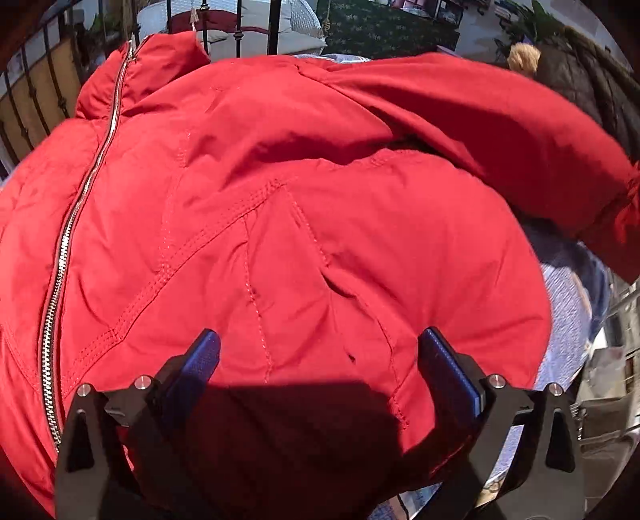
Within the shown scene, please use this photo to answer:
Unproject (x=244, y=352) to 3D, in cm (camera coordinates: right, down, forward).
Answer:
(-3.4, 4.1, 10.3)

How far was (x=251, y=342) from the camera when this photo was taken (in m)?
0.105

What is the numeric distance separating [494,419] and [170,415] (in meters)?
0.099

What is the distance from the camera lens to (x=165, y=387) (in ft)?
0.201

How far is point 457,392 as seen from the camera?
6.8cm

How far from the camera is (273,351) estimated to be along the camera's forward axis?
4.04 inches

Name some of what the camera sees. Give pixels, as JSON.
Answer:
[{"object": "pale blue cloth", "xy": [568, 304]}, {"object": "red padded jacket", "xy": [280, 192]}]

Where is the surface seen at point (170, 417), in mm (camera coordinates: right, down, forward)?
(-49, 51, 57)

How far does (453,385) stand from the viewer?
2.83 inches

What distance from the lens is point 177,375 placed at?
6.8cm

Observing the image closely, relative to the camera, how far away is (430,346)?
0.094 m

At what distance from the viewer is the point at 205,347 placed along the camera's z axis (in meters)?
0.089
